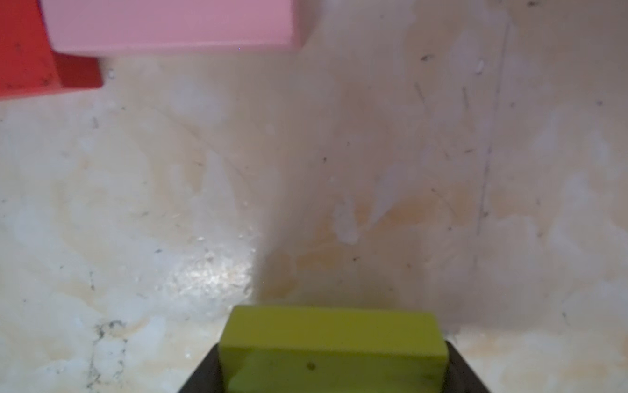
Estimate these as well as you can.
Find the real distance, not the image one, between pixel (32, 40) and the flat lime-green rectangular block located at (331, 386). Reply in plain English.
The distance of pixel (32, 40) from the flat lime-green rectangular block located at (331, 386) is about 4.5 inches.

What's the camera depth reading for the flat lime-green rectangular block located at (331, 386)? Reply in plain English.
The distance from the camera to the flat lime-green rectangular block located at (331, 386) comes out to 3.5 inches.

Find which of pixel (271, 56) and pixel (486, 357) lies farther from the camera. Reply in plain English.
Comparing how far pixel (271, 56) and pixel (486, 357) are from the camera, the farther is pixel (486, 357).

